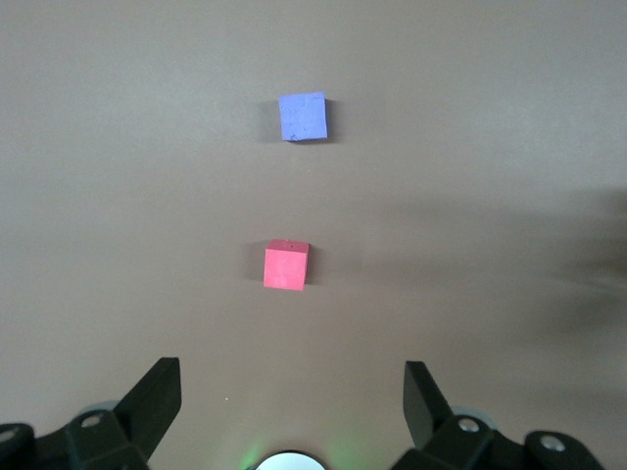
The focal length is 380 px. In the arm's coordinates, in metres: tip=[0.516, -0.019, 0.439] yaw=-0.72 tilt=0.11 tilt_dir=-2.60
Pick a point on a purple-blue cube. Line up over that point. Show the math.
Purple-blue cube: pixel (304, 113)
Where the gripper would land: (319, 225)
Error right in the picture ≈ -0.016 m
Error up in the picture ≈ 0.163 m
Picture right, in the arm's axes = (cos(yaw), sin(yaw)) = (cos(-0.72), sin(-0.72)) = (0.752, -0.659)
Picture up, in the arm's axes = (-sin(yaw), cos(yaw)) = (0.659, 0.752)
Move = error right · picture right + error up · picture up = -0.016 · (0.752, -0.659) + 0.163 · (0.659, 0.752) = (0.095, 0.133) m
New position = tip + move = (0.516, -0.019) + (0.095, 0.133) = (0.611, 0.114) m
Length of the move = √(0.095² + 0.133²) = 0.163 m
Lined up to begin with (within 0.02 m)? 0.163 ≥ 0.02, so no
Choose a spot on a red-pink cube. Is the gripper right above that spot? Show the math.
Red-pink cube: pixel (286, 255)
Where the gripper would land: (319, 225)
Error right in the picture ≈ -0.048 m
Error up in the picture ≈ -0.034 m
Picture right, in the arm's axes = (cos(yaw), sin(yaw)) = (cos(-0.72), sin(-0.72)) = (0.752, -0.659)
Picture up, in the arm's axes = (-sin(yaw), cos(yaw)) = (0.659, 0.752)
Move = error right · picture right + error up · picture up = -0.048 · (0.752, -0.659) + (-0.034) · (0.659, 0.752) = (-0.059, 0.006) m
New position = tip + move = (0.516, -0.019) + (-0.059, 0.006) = (0.457, -0.013) m
Length of the move = √((-0.059)² + 0.006²) = 0.059 m
Lined up (within 0.02 m)? 0.059 ≥ 0.02, so no
